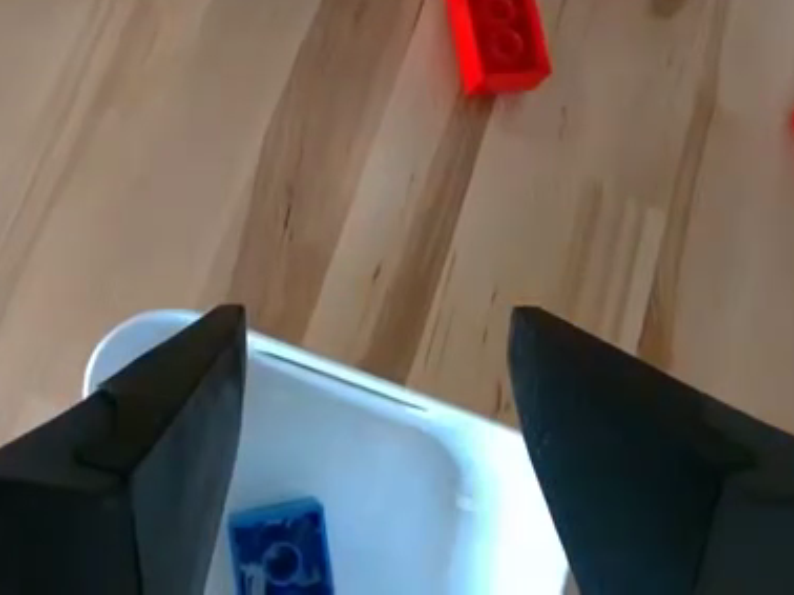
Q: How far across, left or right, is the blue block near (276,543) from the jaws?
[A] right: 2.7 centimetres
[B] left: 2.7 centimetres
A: [B]
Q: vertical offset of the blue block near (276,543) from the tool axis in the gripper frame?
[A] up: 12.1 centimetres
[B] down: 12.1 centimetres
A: [B]
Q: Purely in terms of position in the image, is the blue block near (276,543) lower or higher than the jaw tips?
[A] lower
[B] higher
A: [A]
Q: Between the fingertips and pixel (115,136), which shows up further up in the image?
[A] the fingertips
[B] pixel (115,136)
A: [B]
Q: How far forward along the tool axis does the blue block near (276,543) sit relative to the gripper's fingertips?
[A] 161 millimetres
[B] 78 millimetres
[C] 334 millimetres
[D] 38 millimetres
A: [B]
